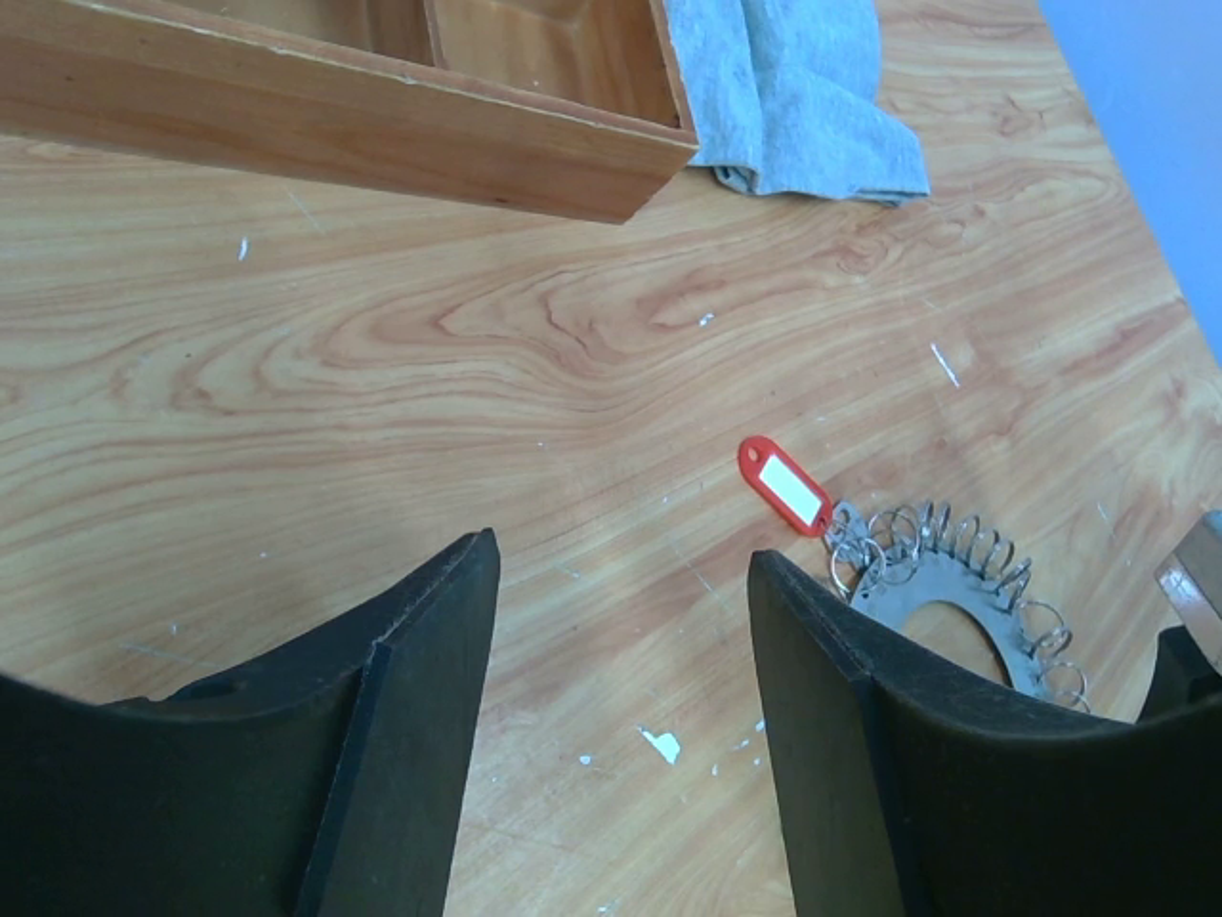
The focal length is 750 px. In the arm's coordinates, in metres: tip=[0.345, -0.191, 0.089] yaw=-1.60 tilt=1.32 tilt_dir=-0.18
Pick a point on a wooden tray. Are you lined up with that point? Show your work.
Wooden tray: at (344, 115)
Where the gripper would land, going straight down: (479, 621)
Offset right in the picture ≈ -0.066 m
Offset up in the picture ≈ 0.121 m
Picture right, in the arm's axes = (cos(yaw), sin(yaw)) = (cos(-1.60), sin(-1.60)) = (-0.029, -1.000)
Picture up, in the arm's axes = (-sin(yaw), cos(yaw)) = (1.000, -0.029)
Move = offset right × picture right + offset up × picture up = -0.066 × (-0.029, -1.000) + 0.121 × (1.000, -0.029) = (0.123, 0.062) m
Target = tip + move = (0.345, -0.191) + (0.123, 0.062) = (0.468, -0.129) m
Distance to move = √(0.123² + 0.062²) = 0.138 m
Lined up (within 0.02 m)? 0.138 ≥ 0.02, so no
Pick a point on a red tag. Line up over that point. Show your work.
Red tag: at (785, 484)
Where the gripper would land, going straight down: (479, 621)
Offset right in the picture ≈ 0.118 m
Offset up in the picture ≈ 0.067 m
Picture right, in the arm's axes = (cos(yaw), sin(yaw)) = (cos(-1.60), sin(-1.60)) = (-0.029, -1.000)
Picture up, in the arm's axes = (-sin(yaw), cos(yaw)) = (1.000, -0.029)
Move = offset right × picture right + offset up × picture up = 0.118 × (-0.029, -1.000) + 0.067 × (1.000, -0.029) = (0.064, -0.120) m
Target = tip + move = (0.345, -0.191) + (0.064, -0.120) = (0.409, -0.311) m
Distance to move = √(0.064² + (-0.120)²) = 0.136 m
Lined up before moving (within 0.02 m)? 0.136 ≥ 0.02, so no
